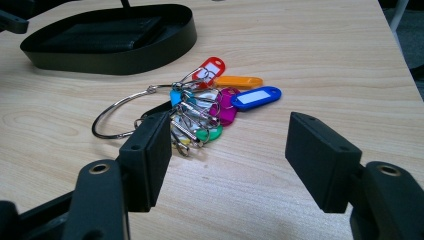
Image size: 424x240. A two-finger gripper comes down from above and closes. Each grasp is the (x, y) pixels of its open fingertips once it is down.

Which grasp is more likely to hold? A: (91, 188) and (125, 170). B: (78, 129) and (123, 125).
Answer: B

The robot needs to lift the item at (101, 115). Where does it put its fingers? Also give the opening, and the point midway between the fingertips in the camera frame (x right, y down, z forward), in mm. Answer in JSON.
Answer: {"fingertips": [[84, 138], [114, 125]], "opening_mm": 27, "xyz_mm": [-100, 11, 192]}

